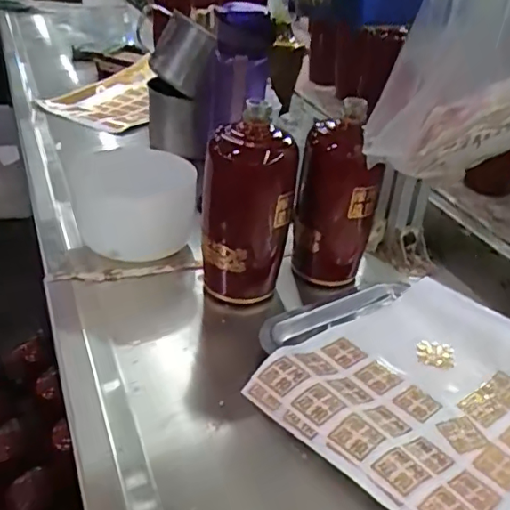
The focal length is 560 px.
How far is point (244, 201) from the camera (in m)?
0.496
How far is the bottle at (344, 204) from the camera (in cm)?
57.4
